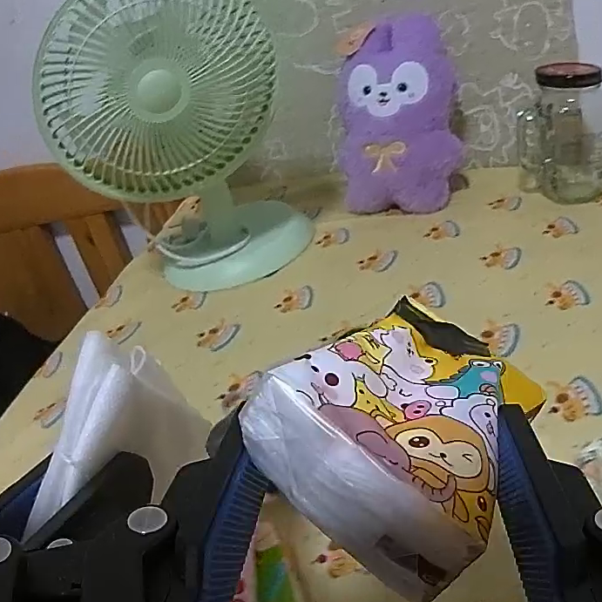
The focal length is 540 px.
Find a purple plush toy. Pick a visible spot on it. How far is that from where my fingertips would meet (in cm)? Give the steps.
Where the fingertips would meet: at (384, 428), depth ~ 12.9 cm
Purple plush toy: at (401, 151), depth ~ 55.2 cm
Ahead = object depth - fingertip depth = 55.2 - 12.9 = 42.3 cm
Right of the fingertips ~ 2.1 cm
Down from the fingertips ~ -17.2 cm
Total distance = sqrt(ahead**2 + right**2 + down**2) = sqrt(42.3**2 + 2.1**2 + (-17.2)**2) = 45.7 cm
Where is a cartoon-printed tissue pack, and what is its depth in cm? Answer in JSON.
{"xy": [372, 429], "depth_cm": 10.3}
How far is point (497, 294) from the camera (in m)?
0.429
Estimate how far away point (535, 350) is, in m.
0.366
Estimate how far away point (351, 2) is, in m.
0.575
